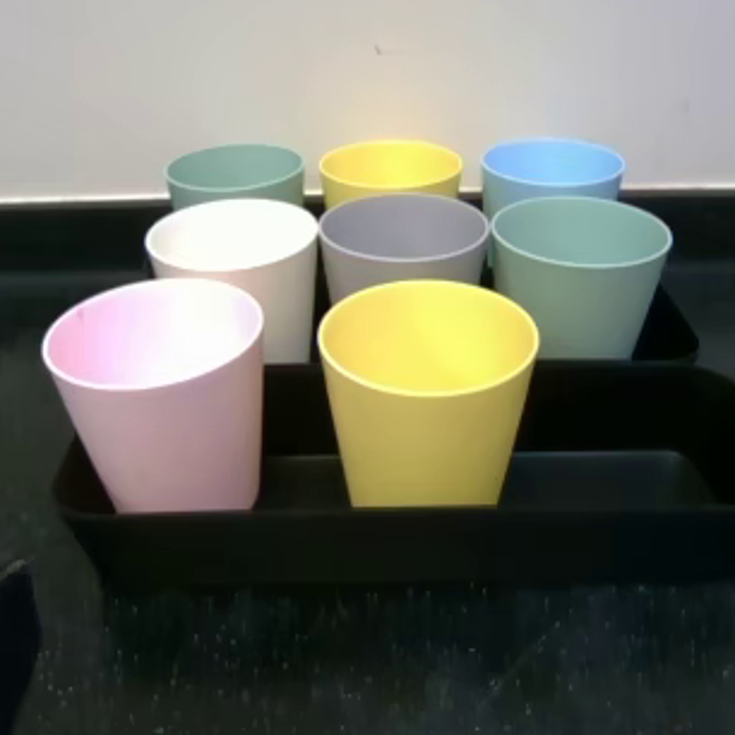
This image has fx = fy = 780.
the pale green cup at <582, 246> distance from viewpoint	14.1 in
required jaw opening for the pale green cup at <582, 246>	2.6 in
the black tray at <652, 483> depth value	12.7 in
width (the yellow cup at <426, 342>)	2.4 in
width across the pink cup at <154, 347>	2.6 in
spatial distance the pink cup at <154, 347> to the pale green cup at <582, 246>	7.8 in
